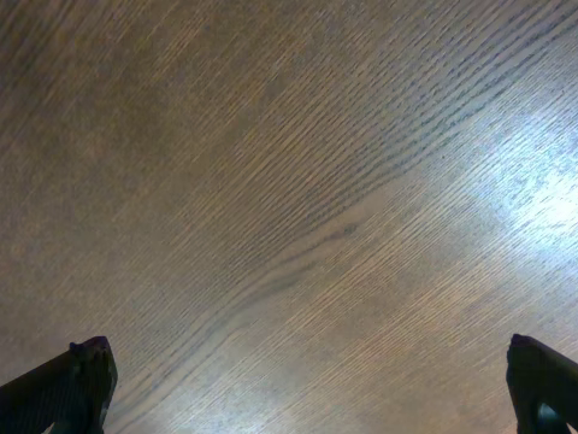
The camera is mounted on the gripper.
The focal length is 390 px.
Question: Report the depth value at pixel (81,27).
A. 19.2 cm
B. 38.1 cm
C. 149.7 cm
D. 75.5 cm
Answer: A

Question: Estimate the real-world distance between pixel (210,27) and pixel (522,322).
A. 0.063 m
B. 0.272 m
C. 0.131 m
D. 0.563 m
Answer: B

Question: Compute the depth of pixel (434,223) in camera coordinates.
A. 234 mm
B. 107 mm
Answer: A

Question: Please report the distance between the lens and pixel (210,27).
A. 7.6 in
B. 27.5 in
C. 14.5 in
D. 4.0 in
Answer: A

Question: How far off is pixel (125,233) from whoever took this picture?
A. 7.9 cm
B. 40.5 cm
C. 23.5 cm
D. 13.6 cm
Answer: C

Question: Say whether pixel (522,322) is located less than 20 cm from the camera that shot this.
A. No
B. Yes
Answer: A

